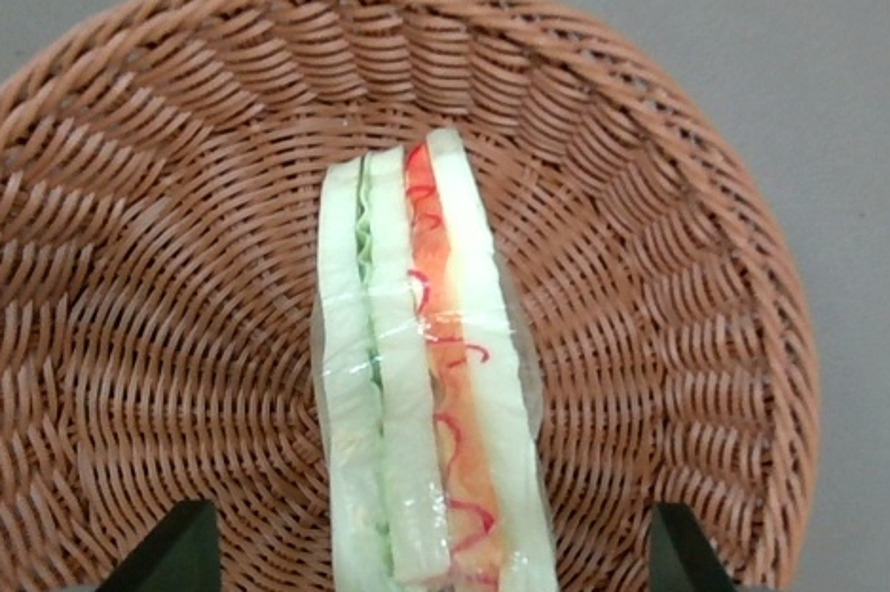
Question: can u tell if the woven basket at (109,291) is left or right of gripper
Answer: left

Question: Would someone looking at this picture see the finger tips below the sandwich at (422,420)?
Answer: yes

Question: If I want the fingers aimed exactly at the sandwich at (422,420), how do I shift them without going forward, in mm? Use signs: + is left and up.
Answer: [4, 20]

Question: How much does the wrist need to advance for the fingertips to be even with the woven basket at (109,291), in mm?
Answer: 107

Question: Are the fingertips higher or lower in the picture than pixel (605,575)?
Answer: higher

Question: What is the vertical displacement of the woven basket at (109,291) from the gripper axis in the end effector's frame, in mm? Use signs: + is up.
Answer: 31

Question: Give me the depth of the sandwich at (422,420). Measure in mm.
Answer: 165

